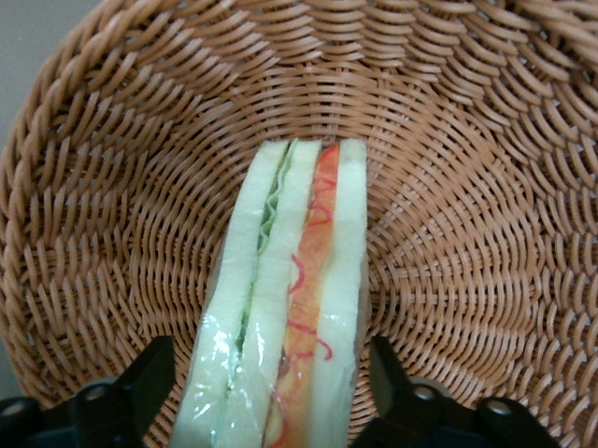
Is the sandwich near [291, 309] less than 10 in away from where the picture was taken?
yes
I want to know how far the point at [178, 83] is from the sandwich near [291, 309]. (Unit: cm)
11 cm
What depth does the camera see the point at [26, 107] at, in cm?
14 cm
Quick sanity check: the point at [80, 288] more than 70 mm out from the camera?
yes
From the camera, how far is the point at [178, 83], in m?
0.16 m
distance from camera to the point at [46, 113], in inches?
5 in
